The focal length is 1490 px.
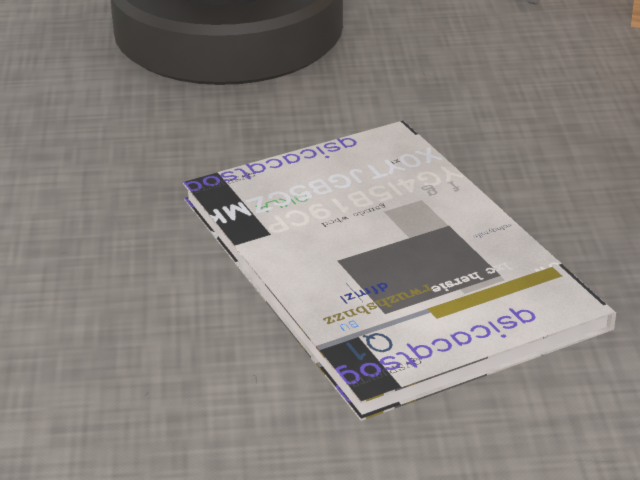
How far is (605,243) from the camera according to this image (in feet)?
2.163

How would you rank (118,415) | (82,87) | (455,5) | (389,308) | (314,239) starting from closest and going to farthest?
(118,415) < (389,308) < (314,239) < (82,87) < (455,5)

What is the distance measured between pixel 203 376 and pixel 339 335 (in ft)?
0.185

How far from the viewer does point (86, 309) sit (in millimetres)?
625

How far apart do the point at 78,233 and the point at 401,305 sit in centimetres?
15.8

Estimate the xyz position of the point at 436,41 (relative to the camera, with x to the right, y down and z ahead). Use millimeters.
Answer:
(64, -109, 817)

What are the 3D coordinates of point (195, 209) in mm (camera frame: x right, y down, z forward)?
(-57, -14, 683)

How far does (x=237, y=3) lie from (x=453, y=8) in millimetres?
139

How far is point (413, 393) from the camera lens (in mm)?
575

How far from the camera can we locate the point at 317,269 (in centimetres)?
62.9

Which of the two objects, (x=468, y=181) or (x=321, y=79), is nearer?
(x=468, y=181)

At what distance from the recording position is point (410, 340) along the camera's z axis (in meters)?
0.590

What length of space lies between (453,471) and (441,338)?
0.215 feet

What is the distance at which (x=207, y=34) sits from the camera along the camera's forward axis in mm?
759

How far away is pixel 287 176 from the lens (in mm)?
689

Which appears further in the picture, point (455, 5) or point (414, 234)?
point (455, 5)

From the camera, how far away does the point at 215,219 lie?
2.168 feet
